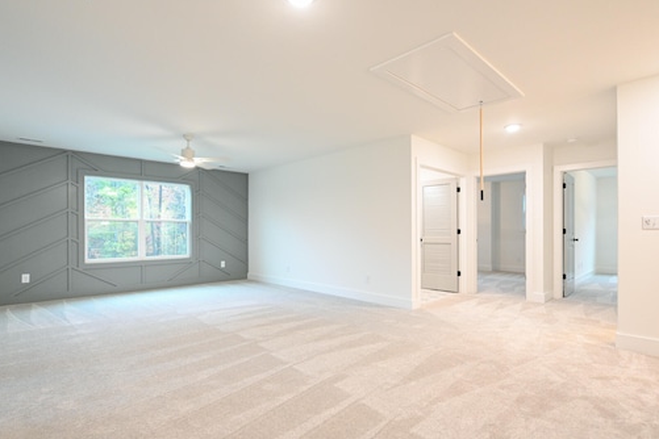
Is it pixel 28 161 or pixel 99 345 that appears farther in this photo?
pixel 28 161

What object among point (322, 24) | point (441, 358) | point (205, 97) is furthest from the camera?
point (205, 97)

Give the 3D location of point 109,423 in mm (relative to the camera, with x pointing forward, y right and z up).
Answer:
(1913, -1265, -1180)

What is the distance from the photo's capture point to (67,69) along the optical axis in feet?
9.64

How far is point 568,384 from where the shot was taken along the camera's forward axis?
243 centimetres

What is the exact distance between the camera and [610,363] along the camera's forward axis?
281cm

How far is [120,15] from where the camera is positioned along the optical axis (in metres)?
2.24

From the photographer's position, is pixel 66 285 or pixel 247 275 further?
pixel 247 275

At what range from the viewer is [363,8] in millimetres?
2179

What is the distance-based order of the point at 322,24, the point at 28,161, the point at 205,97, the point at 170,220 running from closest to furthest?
the point at 322,24, the point at 205,97, the point at 28,161, the point at 170,220

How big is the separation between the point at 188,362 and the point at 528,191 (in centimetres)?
540

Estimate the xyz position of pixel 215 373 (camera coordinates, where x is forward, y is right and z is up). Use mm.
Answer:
(2598, -885, -1198)

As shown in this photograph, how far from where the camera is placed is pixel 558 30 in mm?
2432

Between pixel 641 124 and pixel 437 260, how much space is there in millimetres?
3783

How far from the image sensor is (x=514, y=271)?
8978mm

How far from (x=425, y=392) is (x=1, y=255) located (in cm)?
645

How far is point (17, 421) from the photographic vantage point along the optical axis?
1.94 meters

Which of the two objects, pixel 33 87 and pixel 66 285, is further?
pixel 66 285

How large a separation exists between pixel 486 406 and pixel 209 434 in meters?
1.66

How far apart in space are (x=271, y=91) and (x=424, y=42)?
1542 mm

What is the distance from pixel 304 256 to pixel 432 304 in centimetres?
256

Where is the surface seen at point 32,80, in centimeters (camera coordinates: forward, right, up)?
(317, -270, 125)

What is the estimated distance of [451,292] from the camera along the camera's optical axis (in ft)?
20.3
